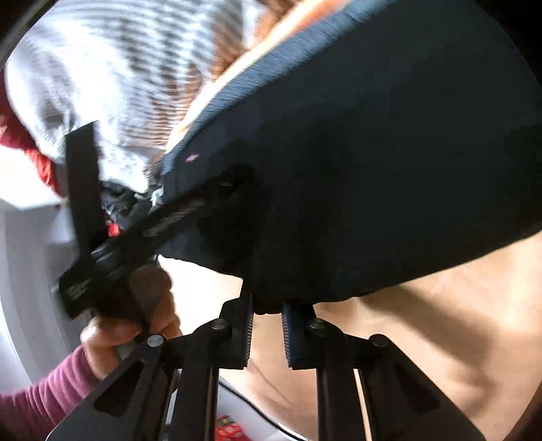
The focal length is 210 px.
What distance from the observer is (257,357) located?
0.182 metres

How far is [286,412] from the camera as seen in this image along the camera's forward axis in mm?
151

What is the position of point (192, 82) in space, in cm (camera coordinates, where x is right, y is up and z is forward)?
(-10.1, 20.1, 21.6)

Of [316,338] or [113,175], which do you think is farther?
[113,175]

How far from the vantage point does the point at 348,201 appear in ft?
0.355

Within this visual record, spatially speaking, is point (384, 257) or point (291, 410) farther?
point (291, 410)

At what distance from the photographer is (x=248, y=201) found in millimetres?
160

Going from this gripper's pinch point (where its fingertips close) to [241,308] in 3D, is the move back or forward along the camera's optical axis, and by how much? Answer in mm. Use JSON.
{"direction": "back", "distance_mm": 36}

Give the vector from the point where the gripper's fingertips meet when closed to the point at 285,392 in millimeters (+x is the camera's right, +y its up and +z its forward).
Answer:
(15, -111, 22)

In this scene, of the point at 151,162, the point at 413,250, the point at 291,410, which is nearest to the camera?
the point at 413,250

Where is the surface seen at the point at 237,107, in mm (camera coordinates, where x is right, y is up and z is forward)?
(-29, 118, 173)

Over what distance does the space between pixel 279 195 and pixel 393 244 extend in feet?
0.264

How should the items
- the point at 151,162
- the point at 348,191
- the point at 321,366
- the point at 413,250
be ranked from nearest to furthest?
the point at 321,366 < the point at 413,250 < the point at 348,191 < the point at 151,162

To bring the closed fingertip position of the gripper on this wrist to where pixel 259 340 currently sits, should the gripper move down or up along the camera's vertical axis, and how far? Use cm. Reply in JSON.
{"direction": "down", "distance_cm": 6.3}

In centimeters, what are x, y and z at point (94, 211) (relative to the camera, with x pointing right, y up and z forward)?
(-10.2, 1.2, 9.2)

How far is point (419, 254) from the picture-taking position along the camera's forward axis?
0.083 metres

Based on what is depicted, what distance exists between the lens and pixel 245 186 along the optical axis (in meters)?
0.162

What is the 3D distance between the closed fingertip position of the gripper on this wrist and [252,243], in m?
0.043

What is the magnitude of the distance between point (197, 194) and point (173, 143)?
0.301 metres

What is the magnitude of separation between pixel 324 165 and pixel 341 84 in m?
0.058

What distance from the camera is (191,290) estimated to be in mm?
314

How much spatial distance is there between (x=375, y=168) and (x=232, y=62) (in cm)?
22.0

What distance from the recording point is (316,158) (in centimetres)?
12.2

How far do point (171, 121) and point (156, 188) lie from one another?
31.5cm

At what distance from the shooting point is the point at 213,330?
0.076 metres

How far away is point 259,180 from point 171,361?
13.0cm

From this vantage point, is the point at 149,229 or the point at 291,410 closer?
the point at 149,229
